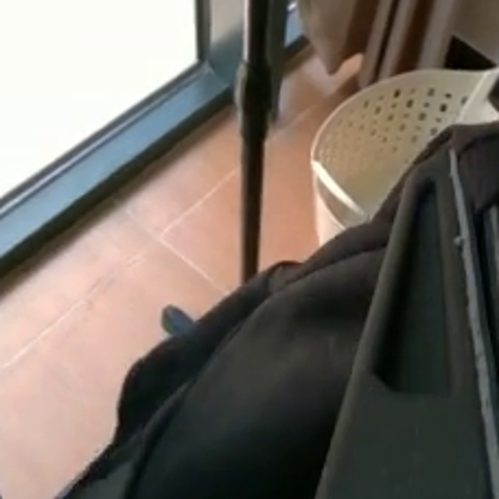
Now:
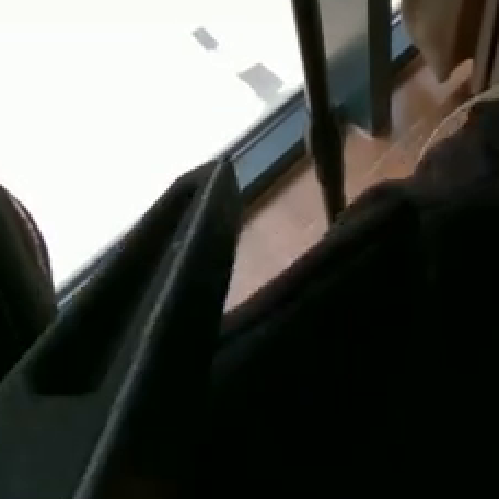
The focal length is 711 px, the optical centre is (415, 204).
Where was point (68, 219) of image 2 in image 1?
out of view
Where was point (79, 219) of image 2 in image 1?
out of view
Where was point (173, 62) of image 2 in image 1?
[57, 27]
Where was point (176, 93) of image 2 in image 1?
[56, 61]
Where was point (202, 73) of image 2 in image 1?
[86, 43]
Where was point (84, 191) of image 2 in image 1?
out of view
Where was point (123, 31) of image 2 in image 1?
out of view
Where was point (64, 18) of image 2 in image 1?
out of view
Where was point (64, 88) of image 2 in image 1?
out of view
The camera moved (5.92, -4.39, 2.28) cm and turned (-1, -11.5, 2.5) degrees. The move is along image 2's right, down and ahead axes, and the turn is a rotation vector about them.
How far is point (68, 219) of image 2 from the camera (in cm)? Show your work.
Same point in image 1: out of view, so can't triangulate
Estimated depth ≈ 128.0 cm
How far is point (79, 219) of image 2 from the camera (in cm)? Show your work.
Same point in image 1: out of view, so can't triangulate
Estimated depth ≈ 130.4 cm
